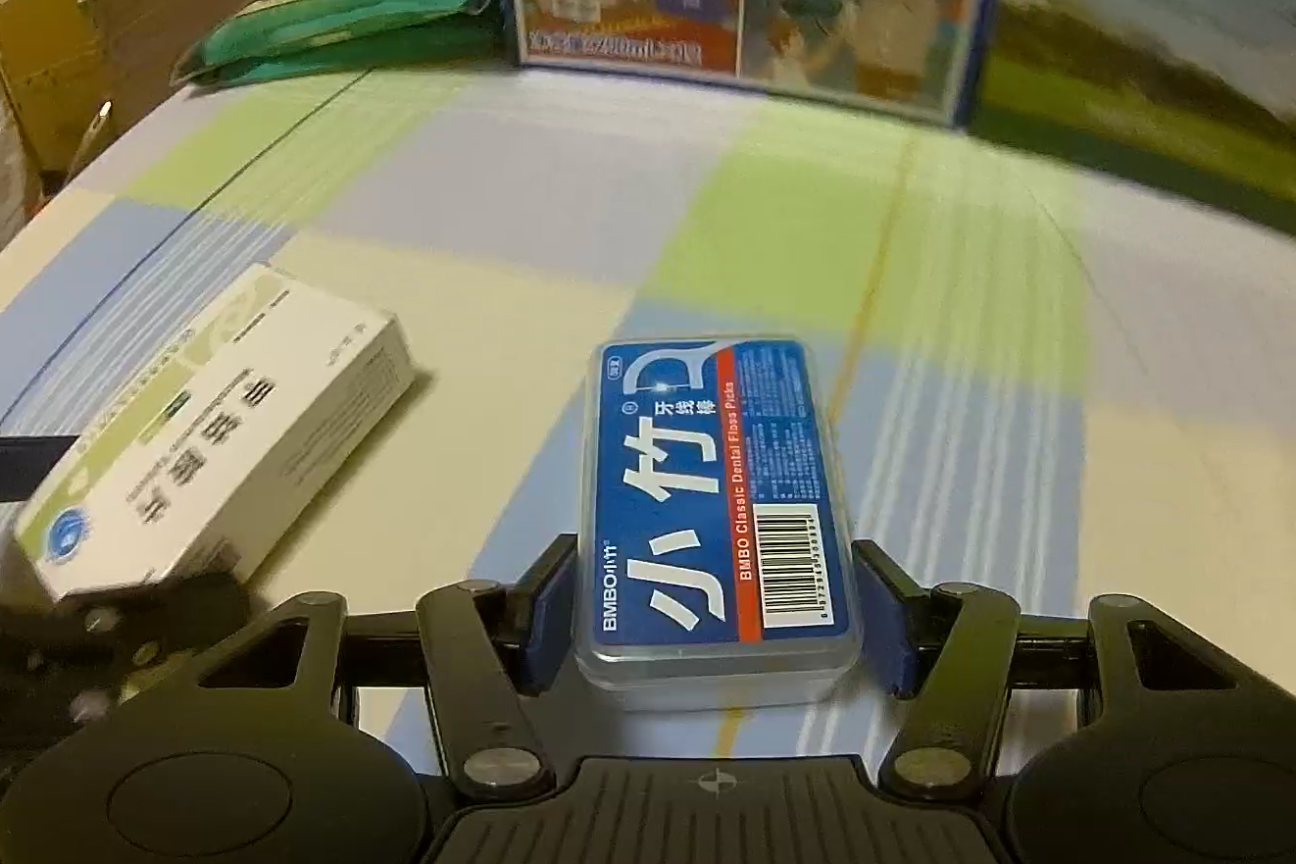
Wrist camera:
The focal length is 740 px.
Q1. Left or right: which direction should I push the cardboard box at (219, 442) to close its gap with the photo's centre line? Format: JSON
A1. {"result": "right"}

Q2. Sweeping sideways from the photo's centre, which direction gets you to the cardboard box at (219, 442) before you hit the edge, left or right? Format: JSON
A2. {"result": "left"}

